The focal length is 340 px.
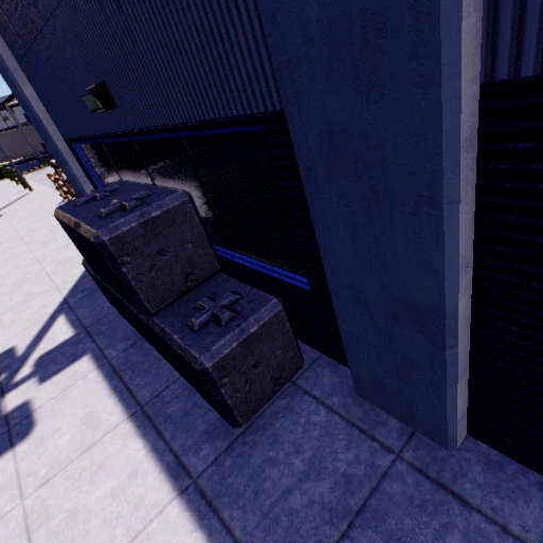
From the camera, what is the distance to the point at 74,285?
293 inches

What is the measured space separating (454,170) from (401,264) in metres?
0.60

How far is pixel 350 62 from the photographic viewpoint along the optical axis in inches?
57.3

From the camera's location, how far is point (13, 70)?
21.6ft

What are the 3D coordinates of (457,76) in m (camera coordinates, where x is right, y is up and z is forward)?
(0.69, 0.72, 1.21)

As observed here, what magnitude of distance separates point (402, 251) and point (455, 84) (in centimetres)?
82

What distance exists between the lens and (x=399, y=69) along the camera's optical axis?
1313 millimetres

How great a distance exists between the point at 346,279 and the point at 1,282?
9763 millimetres

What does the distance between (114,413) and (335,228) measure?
11.3 feet

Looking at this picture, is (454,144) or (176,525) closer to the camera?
(454,144)

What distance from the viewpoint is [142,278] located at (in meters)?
3.33

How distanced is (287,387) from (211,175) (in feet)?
7.84

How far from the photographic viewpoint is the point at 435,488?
2.35 meters

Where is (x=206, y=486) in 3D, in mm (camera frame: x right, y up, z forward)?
(-542, -1847, 2926)

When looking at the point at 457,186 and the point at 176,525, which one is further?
the point at 176,525

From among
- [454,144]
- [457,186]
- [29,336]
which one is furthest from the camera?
[29,336]

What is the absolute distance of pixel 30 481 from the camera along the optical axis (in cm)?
357

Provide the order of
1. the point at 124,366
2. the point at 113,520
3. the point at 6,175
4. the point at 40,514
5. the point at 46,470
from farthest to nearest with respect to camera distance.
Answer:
1. the point at 6,175
2. the point at 124,366
3. the point at 46,470
4. the point at 40,514
5. the point at 113,520

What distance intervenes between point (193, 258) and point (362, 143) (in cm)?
239

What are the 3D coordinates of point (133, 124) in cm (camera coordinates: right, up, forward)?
(-160, 172, 416)

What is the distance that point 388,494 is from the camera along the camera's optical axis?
2.42m

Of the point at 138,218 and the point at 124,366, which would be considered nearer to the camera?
the point at 138,218

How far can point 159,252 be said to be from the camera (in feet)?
11.0
